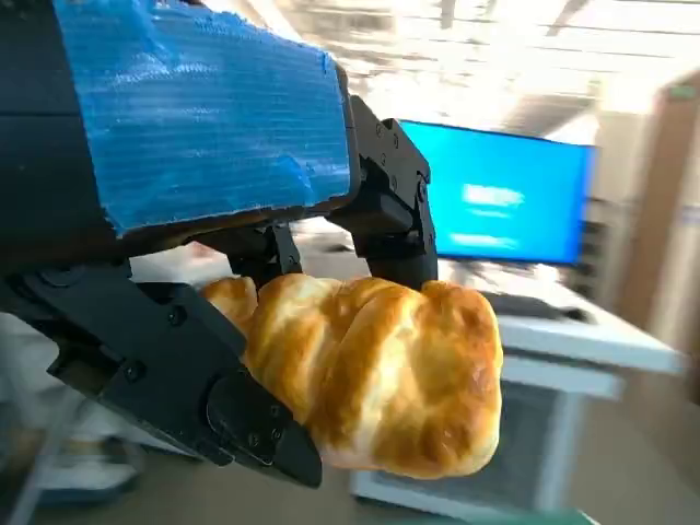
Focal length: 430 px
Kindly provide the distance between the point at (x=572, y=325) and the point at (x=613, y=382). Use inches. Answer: 6.5 inches
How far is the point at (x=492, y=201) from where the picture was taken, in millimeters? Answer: 1296 millimeters
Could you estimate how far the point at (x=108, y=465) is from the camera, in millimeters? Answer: 1414 millimeters
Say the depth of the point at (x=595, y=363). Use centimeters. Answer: 102.2 centimeters
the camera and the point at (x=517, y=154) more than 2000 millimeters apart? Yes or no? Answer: no
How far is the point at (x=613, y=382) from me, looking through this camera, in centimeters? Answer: 100.8 centimeters
